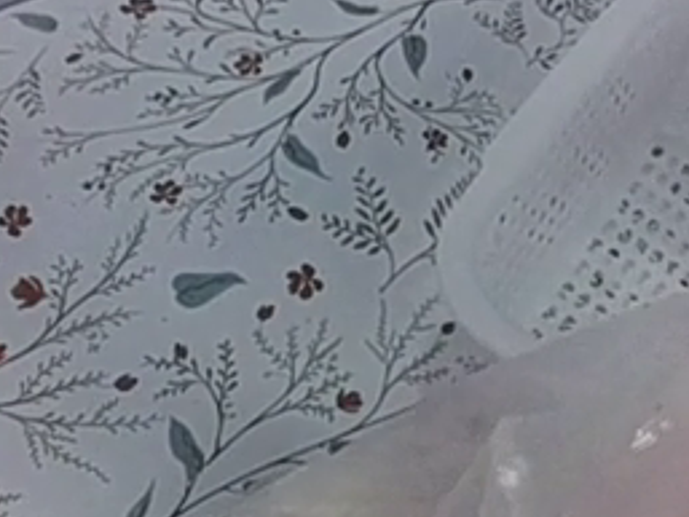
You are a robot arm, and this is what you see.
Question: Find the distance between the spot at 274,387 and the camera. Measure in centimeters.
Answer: 39.1 centimeters

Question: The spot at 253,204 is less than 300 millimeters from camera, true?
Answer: no

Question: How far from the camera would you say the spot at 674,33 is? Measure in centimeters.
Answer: 42.0 centimeters

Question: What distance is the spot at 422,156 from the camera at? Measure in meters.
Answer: 0.460 meters

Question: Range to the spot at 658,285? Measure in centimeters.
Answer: 43.5 centimeters

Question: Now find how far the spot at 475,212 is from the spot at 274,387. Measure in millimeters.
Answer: 126 millimeters

